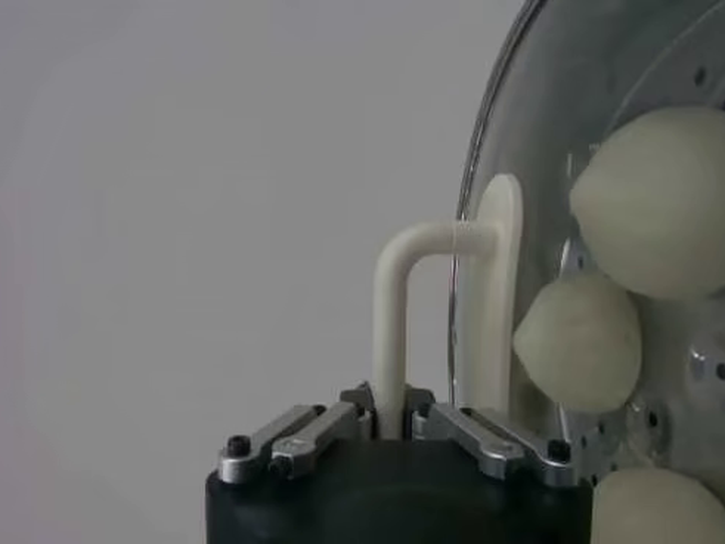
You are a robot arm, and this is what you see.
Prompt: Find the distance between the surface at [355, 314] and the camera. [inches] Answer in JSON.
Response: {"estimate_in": 20.8}

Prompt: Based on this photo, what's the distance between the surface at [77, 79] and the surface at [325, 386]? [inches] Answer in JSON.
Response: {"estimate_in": 15.8}

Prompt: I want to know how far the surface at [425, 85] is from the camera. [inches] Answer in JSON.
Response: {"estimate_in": 19.3}

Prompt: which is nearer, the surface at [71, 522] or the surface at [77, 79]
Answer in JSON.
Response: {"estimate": "surface at [77, 79]"}

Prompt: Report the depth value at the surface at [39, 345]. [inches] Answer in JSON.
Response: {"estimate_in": 20.4}

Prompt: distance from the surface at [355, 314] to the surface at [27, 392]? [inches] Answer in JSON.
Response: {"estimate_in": 14.4}

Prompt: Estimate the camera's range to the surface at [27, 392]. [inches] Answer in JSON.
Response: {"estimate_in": 20.7}

